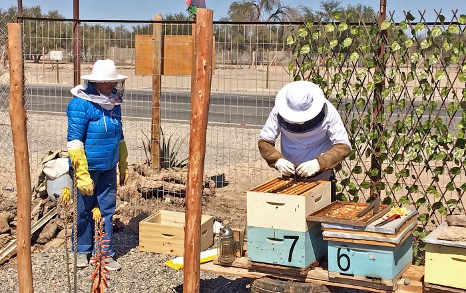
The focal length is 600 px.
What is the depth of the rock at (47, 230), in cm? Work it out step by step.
Endpoints: (31, 243), (57, 224)
True size ≈ 35.9 cm
Apparent size = sqrt((57 - 31)^2 + (243 - 224)^2) = 32 px
Distance from the camera = focal length * true size / apparent size = 600 * 35.9 / 32 = 673.1 cm
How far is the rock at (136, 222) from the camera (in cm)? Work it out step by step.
Endpoints: (144, 212), (131, 233)
True size ≈ 29.7 cm
Apparent size = sqrt((144 - 131)^2 + (233 - 212)^2) = 25 px
Distance from the camera = focal length * true size / apparent size = 600 * 29.7 / 25 = 712.8 cm
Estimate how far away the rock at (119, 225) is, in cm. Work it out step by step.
Endpoints: (117, 217), (117, 231)
True size ≈ 17.2 cm
Apparent size = 231 - 217 = 14 px
Distance from the camera = focal length * true size / apparent size = 600 * 17.2 / 14 = 737.1 cm
